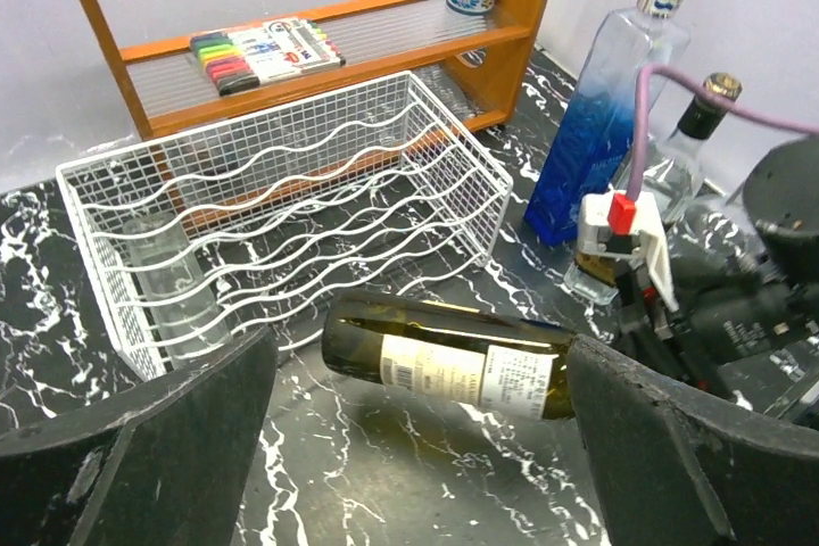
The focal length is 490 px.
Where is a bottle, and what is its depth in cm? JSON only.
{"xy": [472, 357], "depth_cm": 36.0}
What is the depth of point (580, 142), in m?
0.518
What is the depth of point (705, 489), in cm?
7.4
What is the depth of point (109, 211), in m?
0.452
